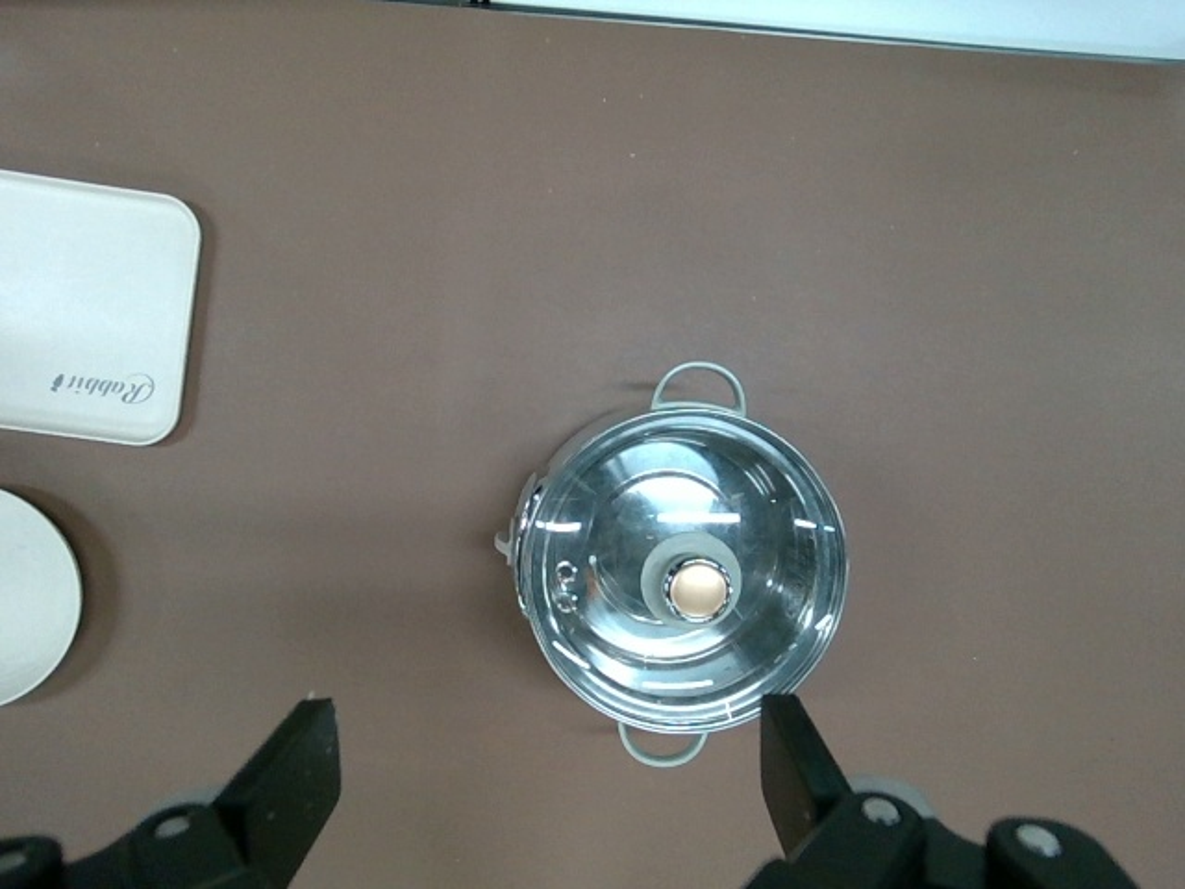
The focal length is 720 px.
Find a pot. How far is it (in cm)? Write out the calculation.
Location: (673, 550)
Edges: (548, 660), (814, 470)
Size in the image = sqrt((814 - 548)^2 + (660 - 470)^2) = 327 px
Physical size ≈ 24.8 cm
Distance = focal length * physical size / size in the image = 720 * 24.8 / 327 = 54.6 cm
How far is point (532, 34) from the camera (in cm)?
63.4
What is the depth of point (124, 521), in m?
0.635
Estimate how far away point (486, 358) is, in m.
0.644
